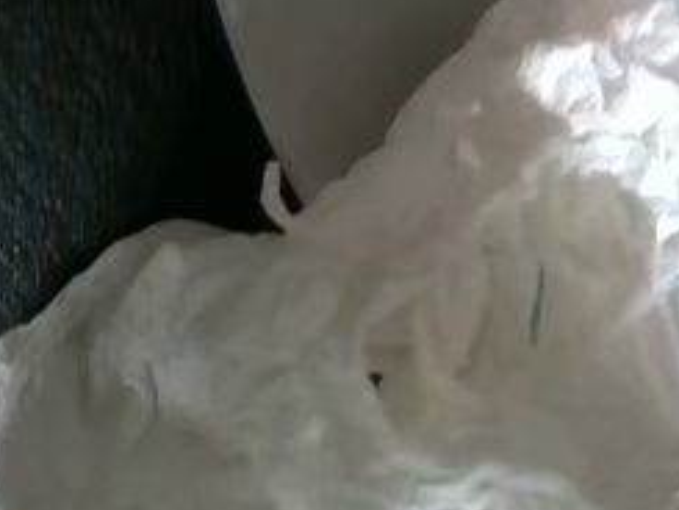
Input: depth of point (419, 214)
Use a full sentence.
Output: The camera sees point (419, 214) at a depth of 8.2 centimeters.
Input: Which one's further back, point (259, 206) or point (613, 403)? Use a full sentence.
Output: Of point (259, 206) and point (613, 403), the camera is farther from point (259, 206).
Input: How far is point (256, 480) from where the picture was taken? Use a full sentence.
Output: From the lens, point (256, 480) is about 8.7 centimeters away.
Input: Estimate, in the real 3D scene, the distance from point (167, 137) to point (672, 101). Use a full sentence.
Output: The 3D distance between point (167, 137) and point (672, 101) comes to 5.5 centimeters.
